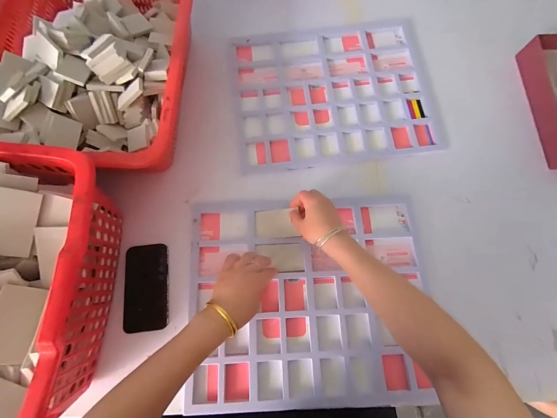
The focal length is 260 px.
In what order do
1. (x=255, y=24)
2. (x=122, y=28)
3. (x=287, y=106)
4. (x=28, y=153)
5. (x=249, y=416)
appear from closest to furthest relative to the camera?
(x=28, y=153) → (x=249, y=416) → (x=122, y=28) → (x=287, y=106) → (x=255, y=24)

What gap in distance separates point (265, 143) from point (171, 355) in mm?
408

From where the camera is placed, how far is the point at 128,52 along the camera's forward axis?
1.493ft

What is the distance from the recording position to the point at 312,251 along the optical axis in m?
0.493

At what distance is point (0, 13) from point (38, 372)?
24.77 inches

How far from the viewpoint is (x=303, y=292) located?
48.1 centimetres

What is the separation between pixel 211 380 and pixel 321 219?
32.2 cm

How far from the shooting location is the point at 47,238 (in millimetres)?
366

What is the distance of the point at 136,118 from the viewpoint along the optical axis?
1.547 feet

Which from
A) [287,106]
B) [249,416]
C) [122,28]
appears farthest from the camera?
[287,106]

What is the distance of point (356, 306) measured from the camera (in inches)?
18.28

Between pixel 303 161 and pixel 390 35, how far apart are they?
0.401 m

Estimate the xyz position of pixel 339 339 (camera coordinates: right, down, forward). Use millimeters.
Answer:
(105, 223, 449)

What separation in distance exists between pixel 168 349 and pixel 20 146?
0.334 meters

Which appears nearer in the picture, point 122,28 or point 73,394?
point 73,394

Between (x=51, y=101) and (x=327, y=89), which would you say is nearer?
(x=51, y=101)

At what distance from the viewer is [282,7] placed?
63.9cm

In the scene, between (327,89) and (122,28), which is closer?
(122,28)

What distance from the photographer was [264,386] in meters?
0.435

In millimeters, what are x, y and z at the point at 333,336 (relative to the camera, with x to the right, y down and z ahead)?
(94, 218, 451)

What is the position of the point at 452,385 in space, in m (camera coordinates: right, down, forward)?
(0.181, 0.184, 0.275)

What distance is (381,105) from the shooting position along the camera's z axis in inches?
22.82

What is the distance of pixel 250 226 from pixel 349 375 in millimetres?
304
